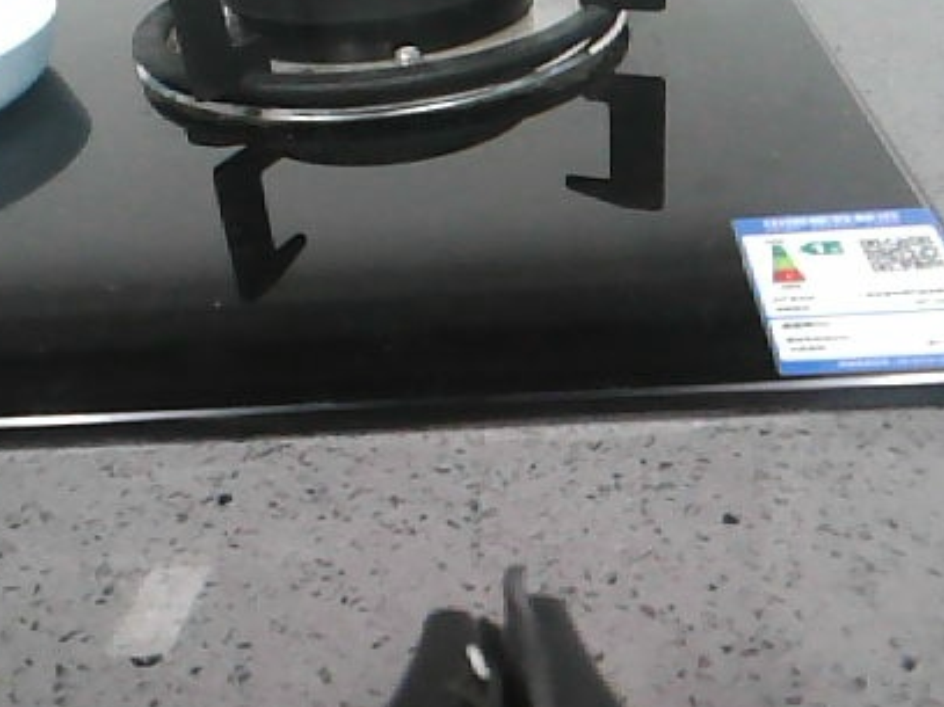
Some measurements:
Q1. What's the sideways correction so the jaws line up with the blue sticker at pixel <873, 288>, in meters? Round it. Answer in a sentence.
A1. The lateral shift required before the jaws line up with the blue sticker at pixel <873, 288> is 0.08 m to the right.

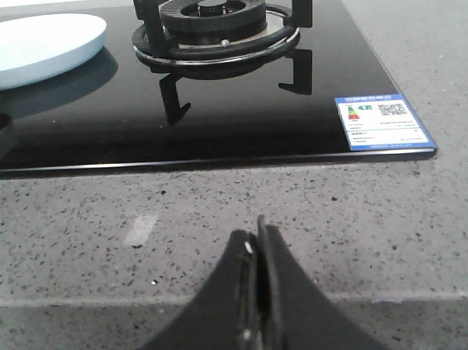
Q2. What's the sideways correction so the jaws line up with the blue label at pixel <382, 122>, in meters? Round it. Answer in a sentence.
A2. The lateral shift required before the jaws line up with the blue label at pixel <382, 122> is 0.08 m to the right.

